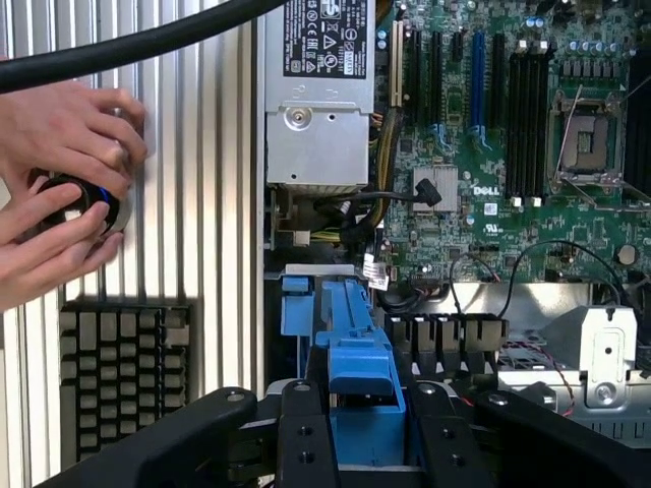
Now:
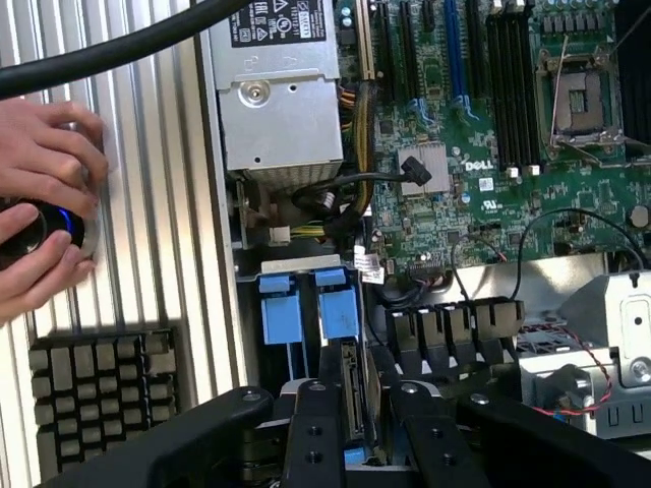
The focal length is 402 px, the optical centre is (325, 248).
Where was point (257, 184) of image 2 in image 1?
[288, 192]
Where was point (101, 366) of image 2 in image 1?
[123, 333]
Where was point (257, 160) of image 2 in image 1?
[294, 176]
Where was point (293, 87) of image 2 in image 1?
[332, 117]
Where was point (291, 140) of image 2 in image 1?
[324, 163]
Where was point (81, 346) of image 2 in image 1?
[107, 312]
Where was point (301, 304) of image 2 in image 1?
[315, 303]
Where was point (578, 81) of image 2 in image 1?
[587, 124]
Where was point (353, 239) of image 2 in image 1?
[364, 246]
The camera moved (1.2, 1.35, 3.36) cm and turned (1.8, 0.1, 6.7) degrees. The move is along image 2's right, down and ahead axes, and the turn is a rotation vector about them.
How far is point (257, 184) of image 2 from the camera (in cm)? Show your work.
Same point in image 1: (288, 192)
Lens distortion: small
Corrected for the turn = (288, 192) rotated by (-1.8, -0.1, -6.7) degrees = (282, 210)
Parallax in y = 210 - 184 = 26 px
Pixels from centre = 210 - 248 = -38 px
Depth = (focal length * move down - pixels from centre * move ahead) / parallax = (402 * 1.35 - (-38) * 3.36) / 26 = (542.7 - (-127.68)) / 26 = 670.38 / 26 = 25.8 cm
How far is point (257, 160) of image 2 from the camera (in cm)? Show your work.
Same point in image 1: (294, 176)
Lens distortion: small
Corrected for the turn = (294, 176) rotated by (-1.8, -0.1, -6.7) degrees = (286, 193)
Parallax in y = 193 - 160 = 33 px
Pixels from centre = 193 - 248 = -55 px
Depth = (focal length * move down - pixels from centre * move ahead) / parallax = (402 * 1.35 - (-55) * 3.36) / 33 = (542.7 - (-184.8)) / 33 = 727.5 / 33 = 22.0 cm
